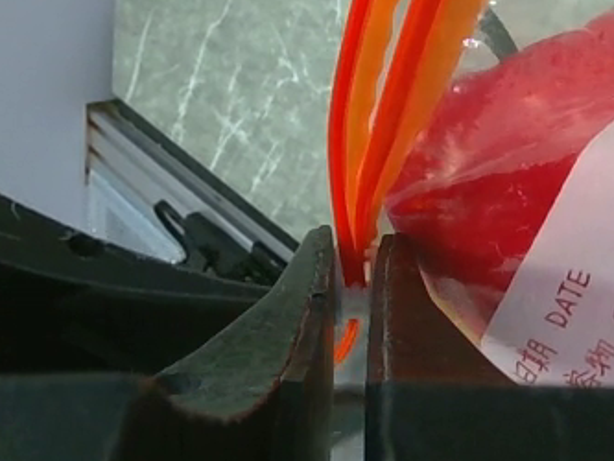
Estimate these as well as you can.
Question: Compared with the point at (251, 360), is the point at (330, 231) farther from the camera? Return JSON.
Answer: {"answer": true}

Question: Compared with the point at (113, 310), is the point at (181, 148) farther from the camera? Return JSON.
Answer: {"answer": true}

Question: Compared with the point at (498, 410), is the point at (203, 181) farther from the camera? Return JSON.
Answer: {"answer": true}

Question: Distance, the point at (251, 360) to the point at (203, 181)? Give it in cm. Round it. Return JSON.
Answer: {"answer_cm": 55}

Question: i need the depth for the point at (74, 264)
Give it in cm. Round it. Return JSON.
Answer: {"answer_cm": 20}

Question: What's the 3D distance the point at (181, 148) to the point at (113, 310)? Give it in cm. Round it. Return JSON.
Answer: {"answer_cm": 45}

